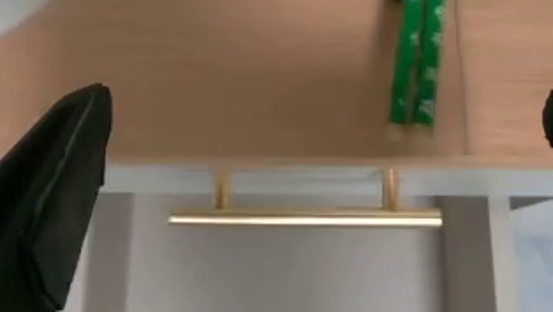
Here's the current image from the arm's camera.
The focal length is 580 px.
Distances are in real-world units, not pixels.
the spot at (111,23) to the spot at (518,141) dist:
5.7 in
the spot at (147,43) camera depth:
7.7 in
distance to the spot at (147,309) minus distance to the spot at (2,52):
14.4 in
